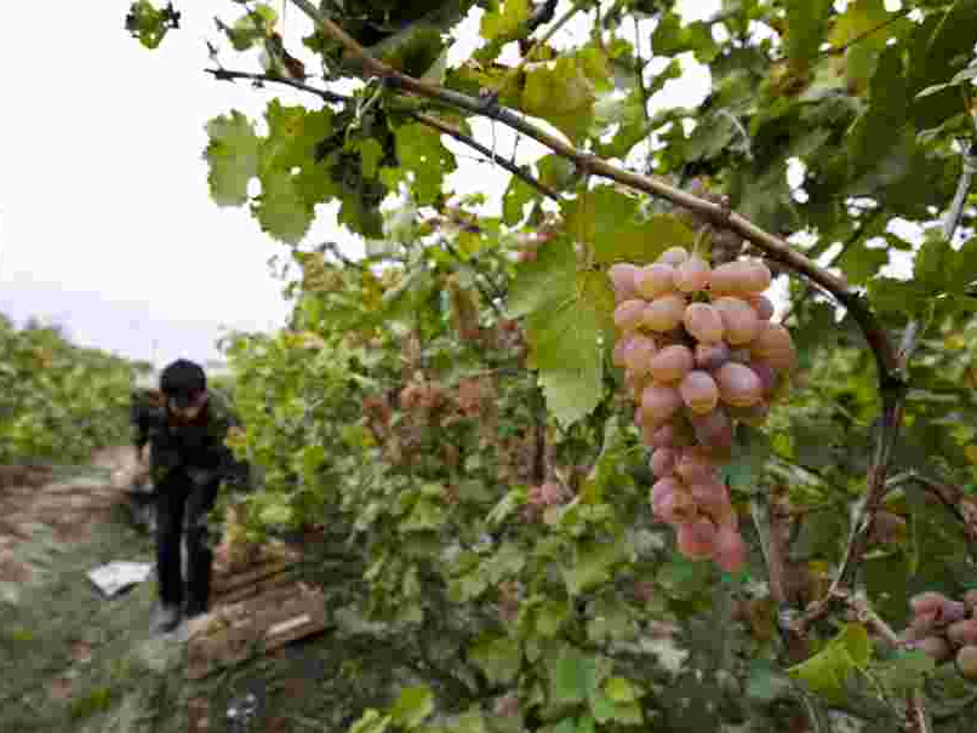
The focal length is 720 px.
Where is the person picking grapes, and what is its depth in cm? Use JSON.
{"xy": [186, 486], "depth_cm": 428.2}
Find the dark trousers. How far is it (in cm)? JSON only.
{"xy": [189, 527], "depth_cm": 409.5}
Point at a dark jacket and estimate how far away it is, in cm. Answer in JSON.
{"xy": [188, 440], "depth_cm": 418.4}
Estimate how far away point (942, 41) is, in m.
1.082
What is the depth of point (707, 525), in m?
0.968
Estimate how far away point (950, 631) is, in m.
1.189
